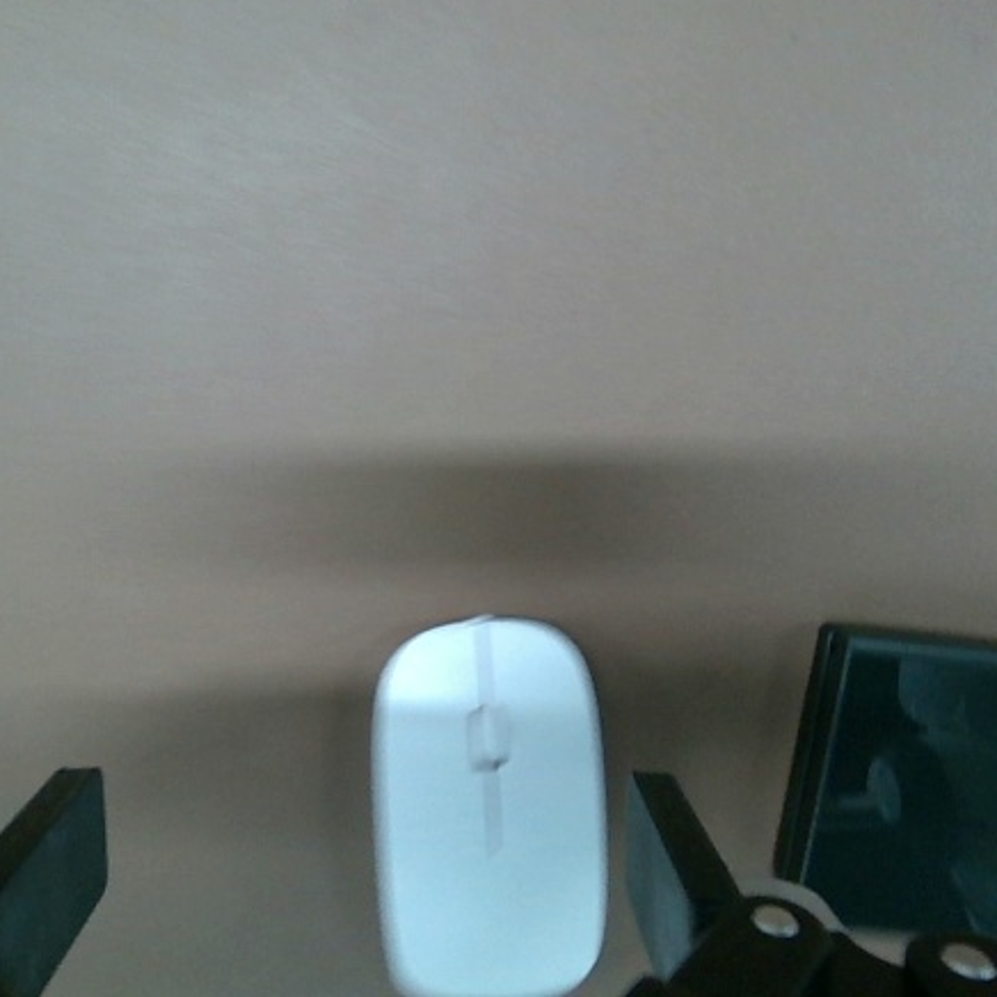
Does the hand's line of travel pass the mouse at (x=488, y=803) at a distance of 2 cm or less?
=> nope
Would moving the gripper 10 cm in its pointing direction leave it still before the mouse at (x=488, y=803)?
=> nope
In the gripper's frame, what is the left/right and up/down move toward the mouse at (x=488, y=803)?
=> 2.7 cm to the right, then 3.3 cm down
